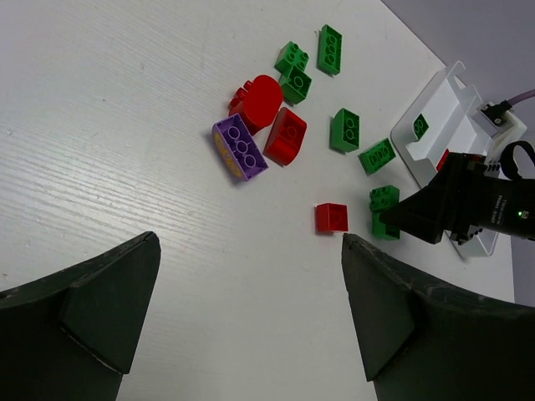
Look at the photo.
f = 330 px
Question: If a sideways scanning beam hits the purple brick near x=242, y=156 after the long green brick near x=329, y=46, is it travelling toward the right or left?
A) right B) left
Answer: B

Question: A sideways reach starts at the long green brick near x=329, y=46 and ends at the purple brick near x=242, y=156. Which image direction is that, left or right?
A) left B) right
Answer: A

